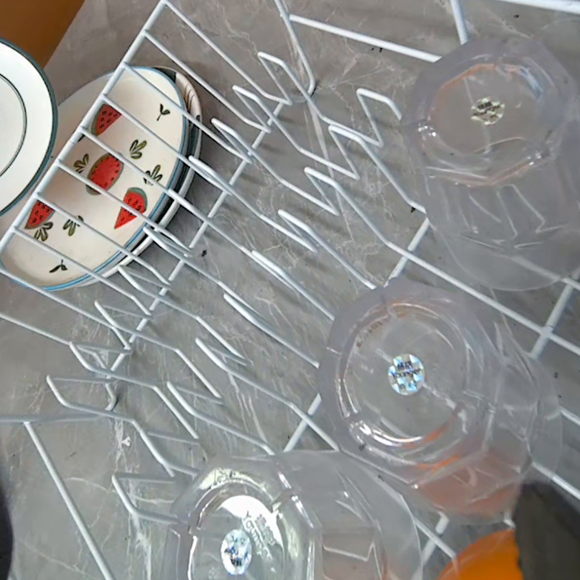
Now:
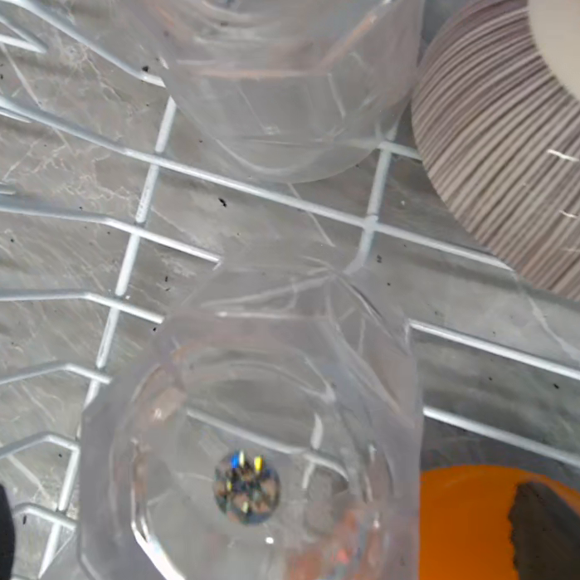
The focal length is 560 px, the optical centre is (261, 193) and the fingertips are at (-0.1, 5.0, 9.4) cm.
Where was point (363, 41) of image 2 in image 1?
[528, 177]
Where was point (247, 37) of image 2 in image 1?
[462, 161]
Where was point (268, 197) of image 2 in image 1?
[474, 295]
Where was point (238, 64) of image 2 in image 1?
[456, 172]
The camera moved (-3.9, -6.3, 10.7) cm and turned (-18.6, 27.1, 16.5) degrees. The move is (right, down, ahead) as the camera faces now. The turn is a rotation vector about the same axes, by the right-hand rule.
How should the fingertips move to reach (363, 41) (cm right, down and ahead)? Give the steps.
In image 1: (528, 177)
Lens distortion: small
Corrected for the turn = (528, 177) rotated by (18.6, -27.1, -16.5) degrees = (214, -41)
Shift in x = 214 − 363 = -149 px
Pixels from centre = 214 − 261 = -47 px
Depth = (focal length × move right − pixels from centre × move ahead) ÷ shift = (560 × (-3.9) − (-47) × 10.7) ÷ (-149) = (-2184 − (-502.9)) ÷ (-149) = -1681.1 ÷ (-149) = 11.3 cm
Right of the camera ≈ 2.1 cm
Down from the camera ≈ -2.9 cm
From the fingertips = (right, down, depth) − fingertips = (2.1, -2.9, 11.3) − (-0.1, 5.0, 9.4) = (2.2, -7.9, 1.9) cm
Would the fingertips close on that exact spot? no
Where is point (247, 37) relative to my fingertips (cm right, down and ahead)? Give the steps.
In image 1: (462, 161)
Lens distortion: small
Corrected for the turn = (462, 161) rotated by (18.6, -27.1, -16.5) degrees = (149, -47)
Shift in x = 149 − 247 = -98 px
Pixels from centre = 149 − 261 = -112 px
Depth = (focal length × move right − pixels from centre × move ahead) ÷ shift = (560 × (-3.9) − (-112) × 10.7) ÷ (-98) = (-2184 − (-1198.4)) ÷ (-98) = -985.6 ÷ (-98) = 10.1 cm
Right of the camera ≈ -0.2 cm
Down from the camera ≈ -2.6 cm
From the fingertips = (right, down, depth) − fingertips = (-0.2, -2.6, 10.1) − (-0.1, 5.0, 9.4) = (-0.1, -7.6, 0.7) cm
Would the fingertips close on that exact spot? no
